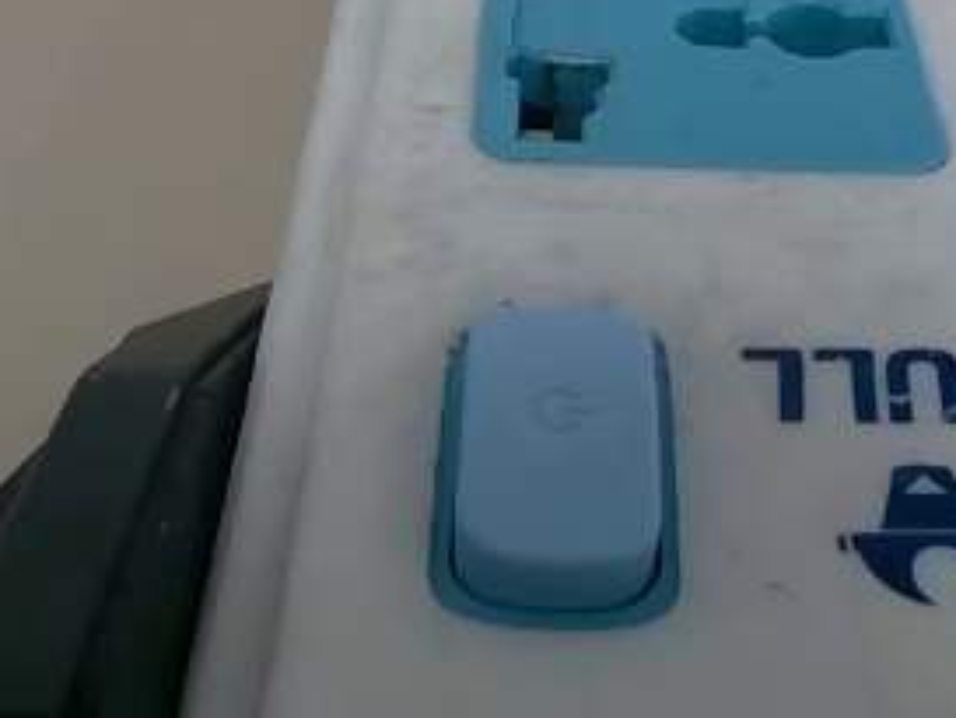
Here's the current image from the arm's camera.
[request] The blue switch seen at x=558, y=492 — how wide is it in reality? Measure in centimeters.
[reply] 1.2
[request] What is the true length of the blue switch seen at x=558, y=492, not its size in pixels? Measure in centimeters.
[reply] 1.7
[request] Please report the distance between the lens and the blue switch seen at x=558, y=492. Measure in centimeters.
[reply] 6.8
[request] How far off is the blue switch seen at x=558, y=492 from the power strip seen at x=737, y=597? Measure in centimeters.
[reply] 1.0
